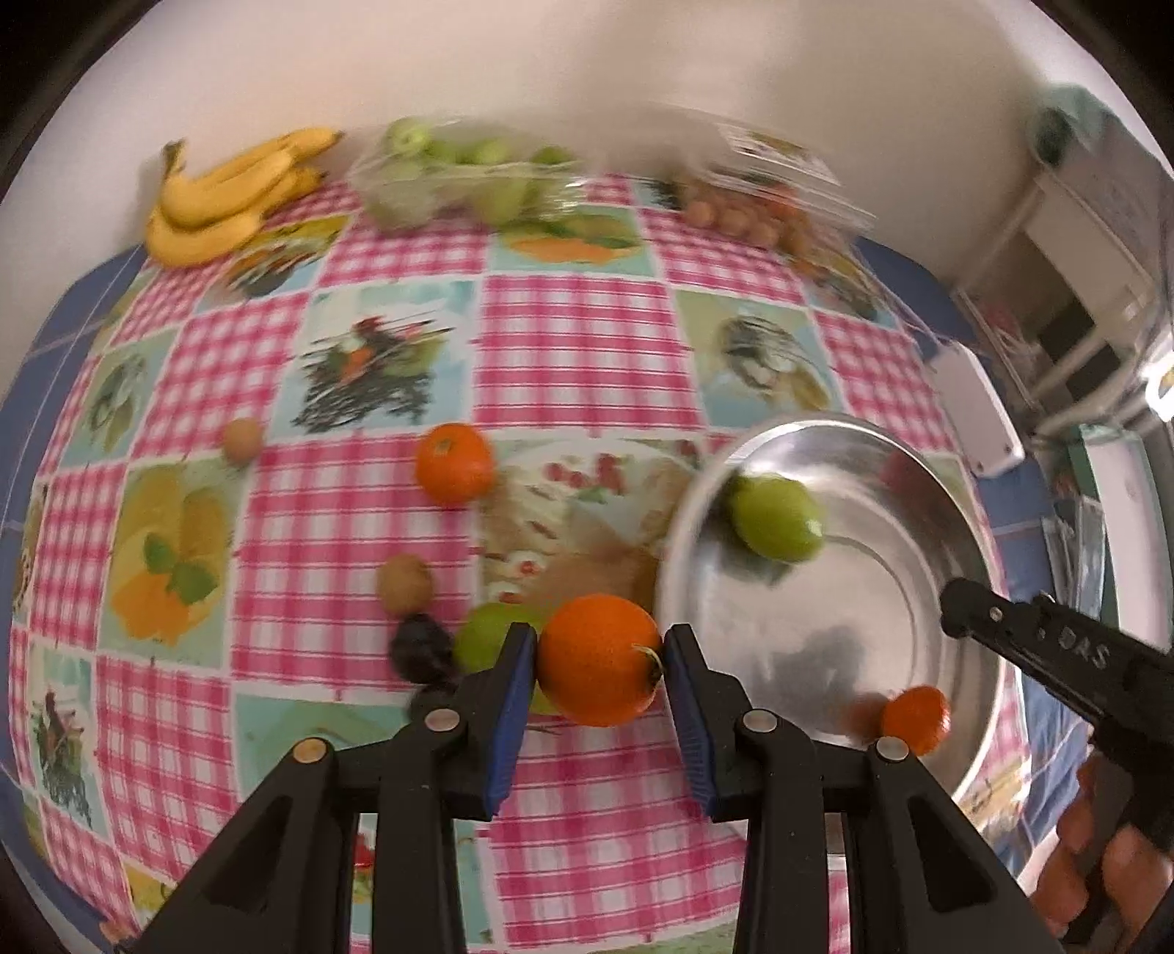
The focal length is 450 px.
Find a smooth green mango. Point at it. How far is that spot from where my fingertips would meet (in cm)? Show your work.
Where the fingertips would meet: at (594, 634), depth ~ 13.1 cm
Smooth green mango: at (776, 518), depth ~ 19.5 cm
Forward = object depth - fingertip depth = 19.5 - 13.1 = 6.4 cm
Right of the fingertips ~ 8.3 cm
Down from the fingertips ~ -3.4 cm
Total distance = sqrt(forward**2 + right**2 + down**2) = sqrt(6.4**2 + 8.3**2 + (-3.4)**2) = 11.0 cm
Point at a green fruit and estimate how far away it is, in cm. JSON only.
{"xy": [485, 639], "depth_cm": 15.7}
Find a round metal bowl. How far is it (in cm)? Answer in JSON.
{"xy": [918, 529], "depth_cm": 23.9}
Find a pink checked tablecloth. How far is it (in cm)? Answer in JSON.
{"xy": [580, 346], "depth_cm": 25.5}
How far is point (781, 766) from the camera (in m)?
0.063
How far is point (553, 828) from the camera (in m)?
0.157
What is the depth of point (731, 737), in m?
0.075
